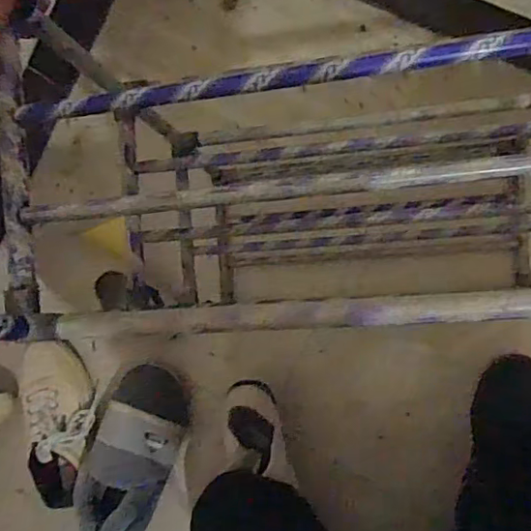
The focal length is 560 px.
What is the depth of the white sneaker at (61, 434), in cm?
84.4
